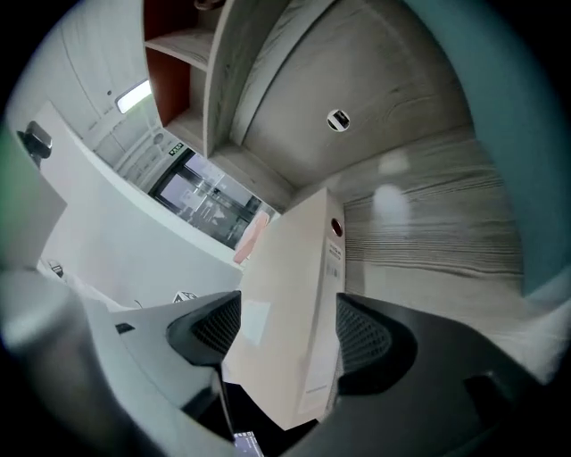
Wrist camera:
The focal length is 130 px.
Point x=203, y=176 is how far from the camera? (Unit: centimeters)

290.0 cm

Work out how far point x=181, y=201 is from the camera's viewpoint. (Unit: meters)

2.639 m

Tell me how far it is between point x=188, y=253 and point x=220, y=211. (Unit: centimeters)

296.3 cm

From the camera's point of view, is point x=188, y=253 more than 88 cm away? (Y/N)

N

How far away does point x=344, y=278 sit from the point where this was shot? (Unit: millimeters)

169 mm

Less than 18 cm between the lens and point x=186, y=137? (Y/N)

N

